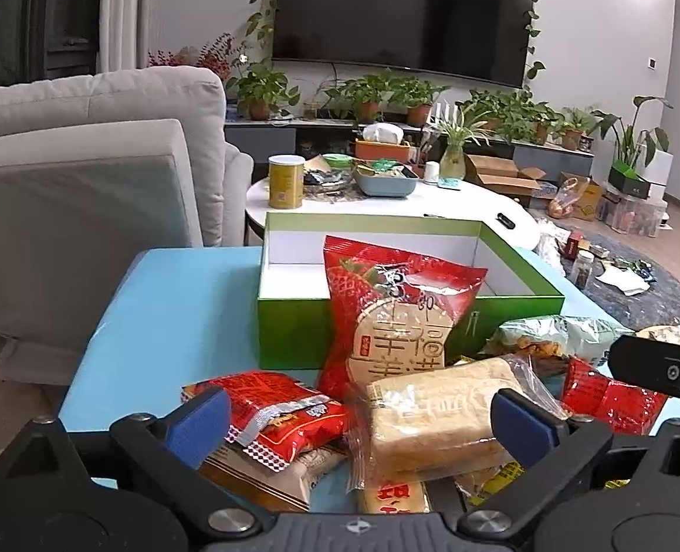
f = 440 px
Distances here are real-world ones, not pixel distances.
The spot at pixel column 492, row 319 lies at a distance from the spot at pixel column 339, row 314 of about 146 millimeters.
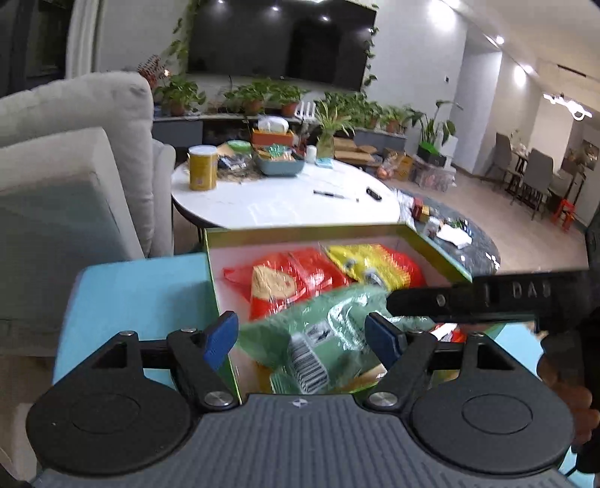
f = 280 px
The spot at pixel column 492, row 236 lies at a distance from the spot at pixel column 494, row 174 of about 2502 millimeters.
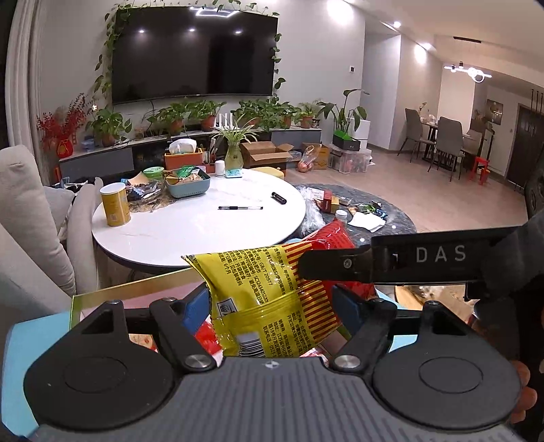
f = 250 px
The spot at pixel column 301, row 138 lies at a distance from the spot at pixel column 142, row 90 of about 1714 millimeters.
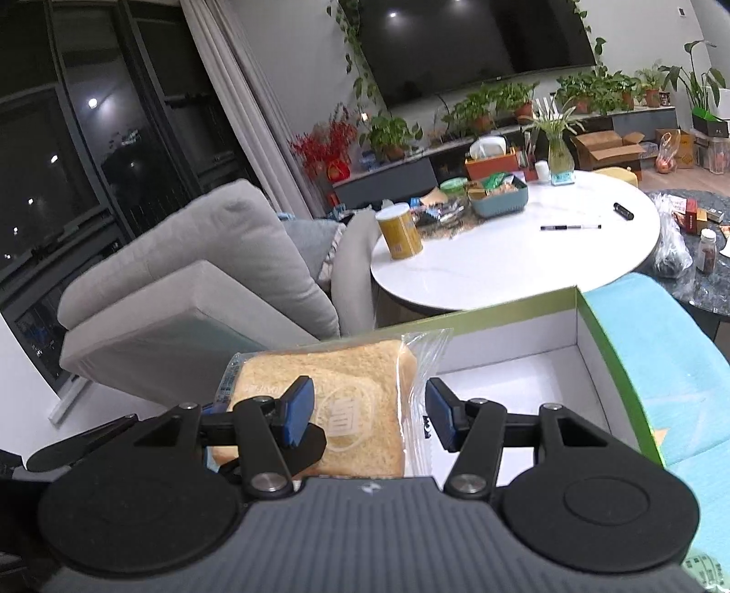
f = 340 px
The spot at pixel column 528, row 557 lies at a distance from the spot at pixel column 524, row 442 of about 53 millimeters.
